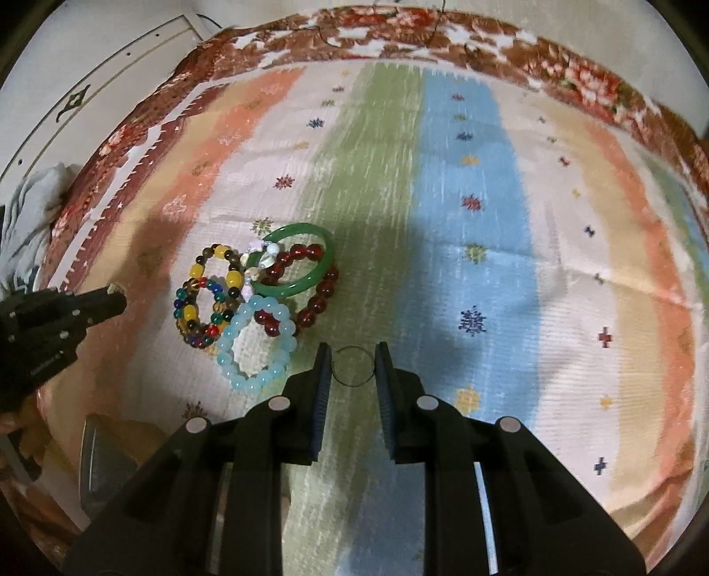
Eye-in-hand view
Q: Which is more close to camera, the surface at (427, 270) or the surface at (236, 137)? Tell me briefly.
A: The surface at (427, 270), I think.
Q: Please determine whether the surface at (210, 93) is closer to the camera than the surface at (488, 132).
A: no
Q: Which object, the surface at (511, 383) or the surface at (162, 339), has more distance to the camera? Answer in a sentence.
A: My answer is the surface at (162, 339).
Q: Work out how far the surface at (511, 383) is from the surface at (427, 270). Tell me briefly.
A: About 10.9 cm, straight-line.
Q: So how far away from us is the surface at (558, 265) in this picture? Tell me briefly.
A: Estimated at 19.6 cm.
